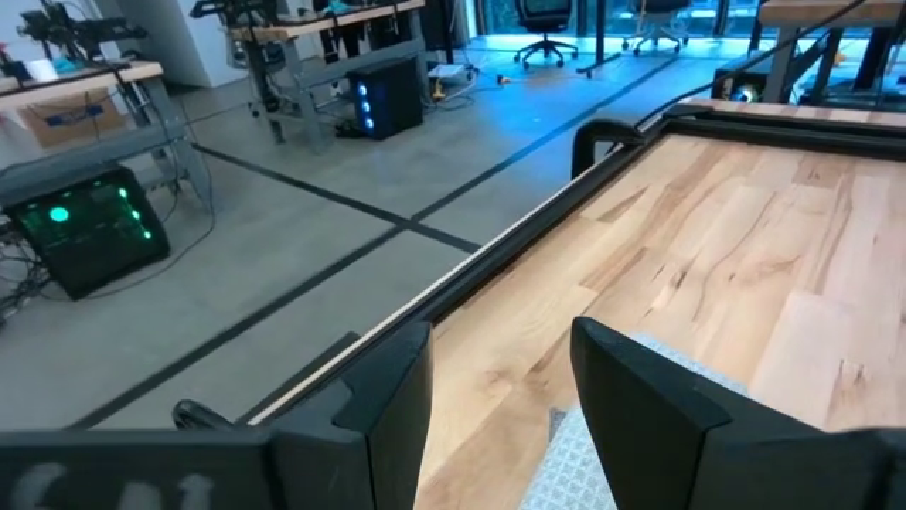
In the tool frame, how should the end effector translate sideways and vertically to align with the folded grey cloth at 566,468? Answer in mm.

right 48 mm and down 134 mm

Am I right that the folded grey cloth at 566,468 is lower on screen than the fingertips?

yes

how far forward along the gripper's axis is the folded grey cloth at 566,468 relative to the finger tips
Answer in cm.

9.7 cm

